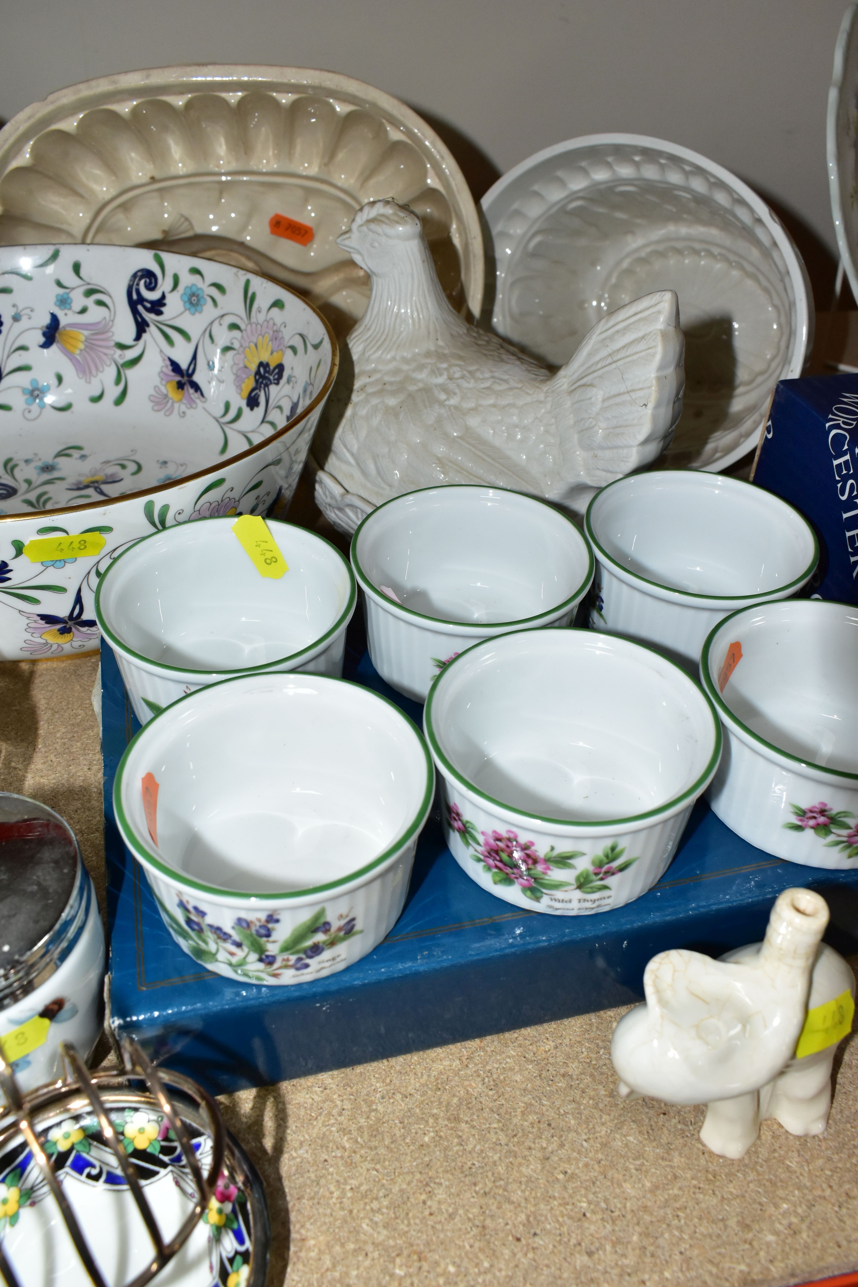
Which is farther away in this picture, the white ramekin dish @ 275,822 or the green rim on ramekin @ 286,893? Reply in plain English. I think the white ramekin dish.
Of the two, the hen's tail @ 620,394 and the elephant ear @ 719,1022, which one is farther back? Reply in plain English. The hen's tail lies farther out.
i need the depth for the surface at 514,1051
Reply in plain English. About 431 mm from the camera.
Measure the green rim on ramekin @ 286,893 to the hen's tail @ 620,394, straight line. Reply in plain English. ~225 mm
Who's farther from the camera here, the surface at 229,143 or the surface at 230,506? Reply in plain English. My answer is the surface at 229,143.
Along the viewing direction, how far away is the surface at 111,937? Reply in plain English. Approximately 407 mm.
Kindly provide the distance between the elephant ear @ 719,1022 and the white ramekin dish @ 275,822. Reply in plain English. Straight line: 147 mm.
